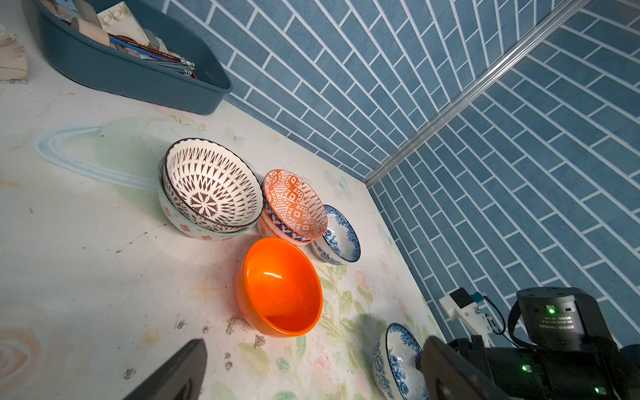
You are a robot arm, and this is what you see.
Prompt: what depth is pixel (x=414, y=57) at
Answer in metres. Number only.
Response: 0.606

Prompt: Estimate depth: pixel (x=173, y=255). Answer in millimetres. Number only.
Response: 246

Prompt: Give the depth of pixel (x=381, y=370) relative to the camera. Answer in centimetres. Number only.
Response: 32.1

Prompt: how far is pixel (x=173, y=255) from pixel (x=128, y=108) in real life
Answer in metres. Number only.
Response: 0.216

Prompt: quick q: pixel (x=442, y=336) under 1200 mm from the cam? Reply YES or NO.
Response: YES

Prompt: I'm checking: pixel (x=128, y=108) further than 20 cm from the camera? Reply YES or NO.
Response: YES

